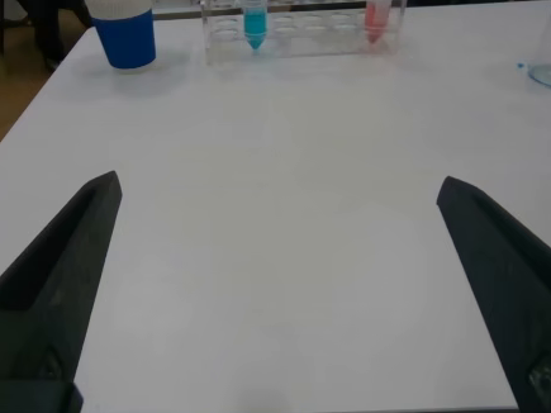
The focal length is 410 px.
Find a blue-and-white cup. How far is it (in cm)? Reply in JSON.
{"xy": [112, 13], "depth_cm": 44.6}
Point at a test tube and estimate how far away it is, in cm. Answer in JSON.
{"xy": [381, 4], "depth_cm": 47.6}
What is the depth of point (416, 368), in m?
0.22
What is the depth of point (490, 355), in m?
0.22
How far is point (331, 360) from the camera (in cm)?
22.7
